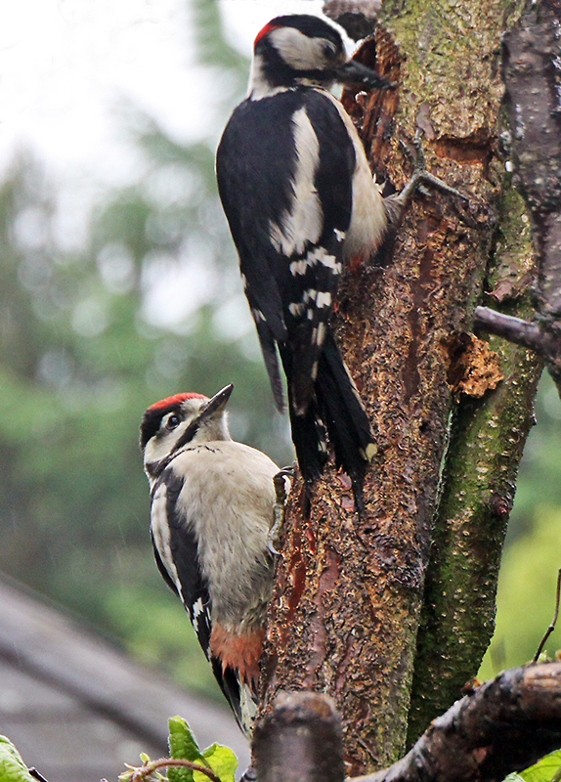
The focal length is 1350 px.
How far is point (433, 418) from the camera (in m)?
0.576
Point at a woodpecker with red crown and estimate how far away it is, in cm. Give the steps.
Location: (302, 226)
Endpoints: (286, 19), (318, 472)
Apparent span = sqrt((318 - 286)^2 + (472 - 19)^2) = 454 px
Real span: about 21.0 cm
Distance from the camera = focal length * real span / apparent span = 1350 * 21.0 / 454 = 62.4 cm
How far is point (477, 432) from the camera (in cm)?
58.3
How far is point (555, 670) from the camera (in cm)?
37.7
